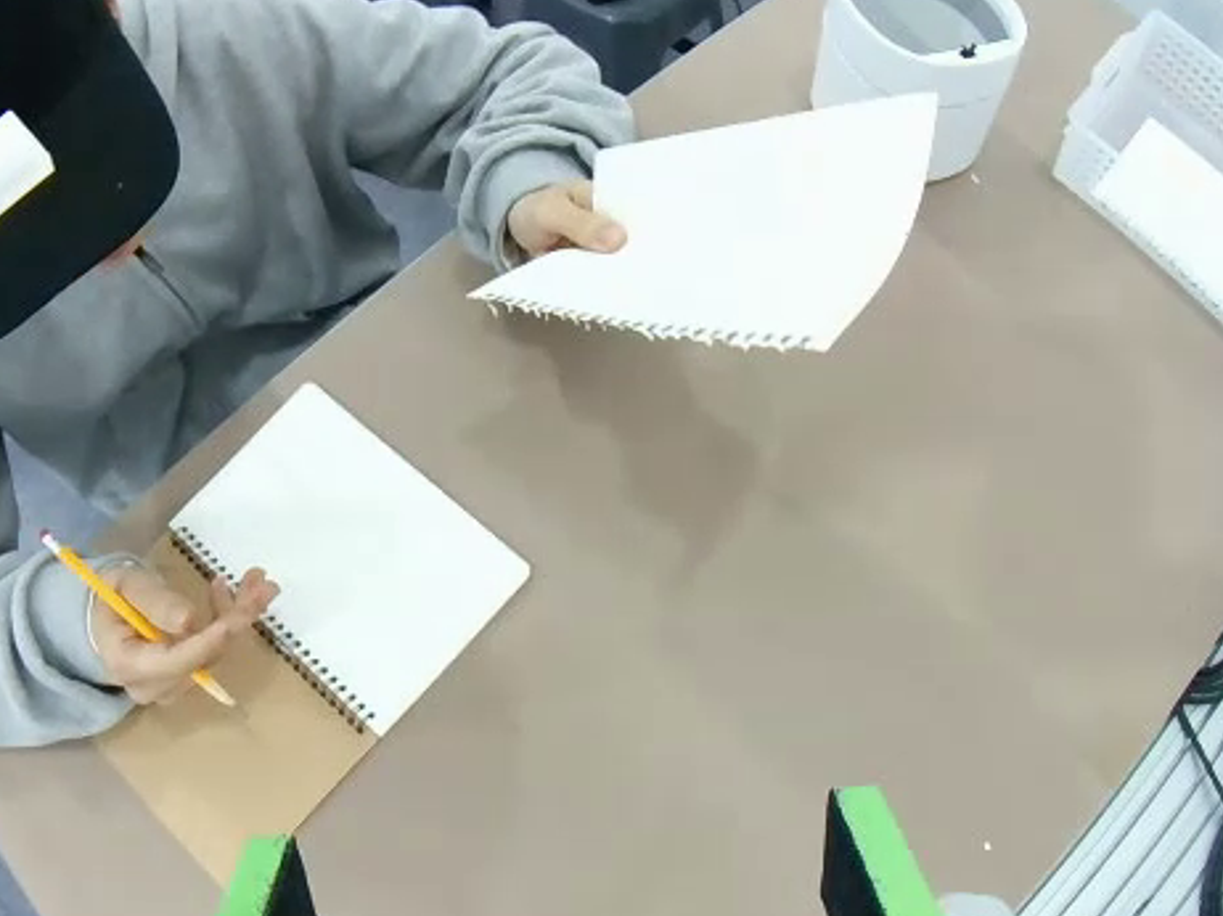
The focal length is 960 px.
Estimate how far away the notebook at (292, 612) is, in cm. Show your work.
Actual size ≈ 28.1 cm
Opposite edges: (132, 784), (422, 475)
Size in the image = √((422 - 132)² + (784 - 475)²) = 424 px
Distance from the camera = focal length × actual size / size in the image = 960 × 28.1 / 424 = 63.6 cm
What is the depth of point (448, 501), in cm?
61.4
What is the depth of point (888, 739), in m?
0.535
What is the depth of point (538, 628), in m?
0.584
